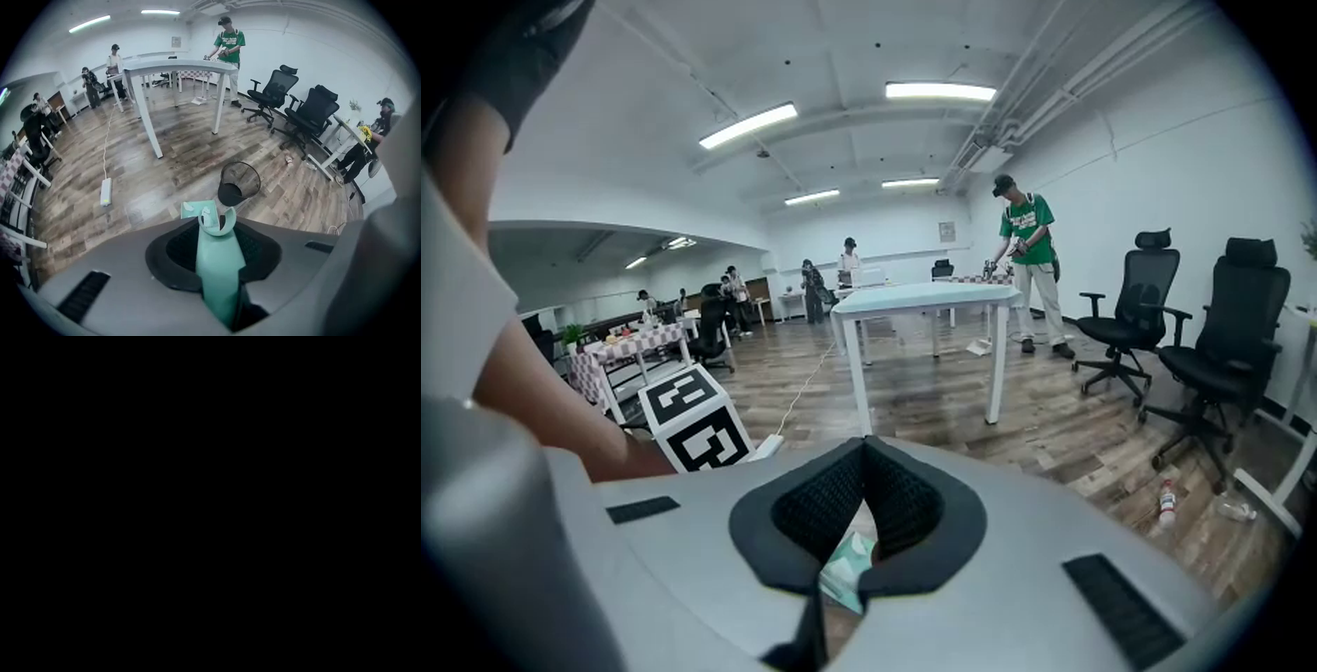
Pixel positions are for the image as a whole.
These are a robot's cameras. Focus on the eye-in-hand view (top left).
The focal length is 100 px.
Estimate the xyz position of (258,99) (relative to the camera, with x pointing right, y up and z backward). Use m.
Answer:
(0.749, 1.067, -1.284)

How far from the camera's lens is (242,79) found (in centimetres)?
237.4

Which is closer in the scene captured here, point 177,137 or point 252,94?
point 177,137

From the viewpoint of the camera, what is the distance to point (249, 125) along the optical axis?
145.2cm

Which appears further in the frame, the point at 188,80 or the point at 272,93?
the point at 188,80

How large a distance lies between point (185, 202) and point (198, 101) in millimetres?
2015

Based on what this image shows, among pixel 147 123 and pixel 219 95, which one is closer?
pixel 147 123

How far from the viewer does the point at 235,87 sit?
1.699 meters

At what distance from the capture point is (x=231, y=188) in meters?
0.777

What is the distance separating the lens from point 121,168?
0.771 m

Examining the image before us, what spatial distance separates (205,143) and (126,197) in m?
0.905

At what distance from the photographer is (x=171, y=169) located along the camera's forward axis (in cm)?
82.8

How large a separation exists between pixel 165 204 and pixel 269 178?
36.43 inches

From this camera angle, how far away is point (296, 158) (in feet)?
3.694

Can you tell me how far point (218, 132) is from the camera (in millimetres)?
1231

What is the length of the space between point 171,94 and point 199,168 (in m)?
2.479

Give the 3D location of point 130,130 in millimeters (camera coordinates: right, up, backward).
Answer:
(-1131, 535, -1125)
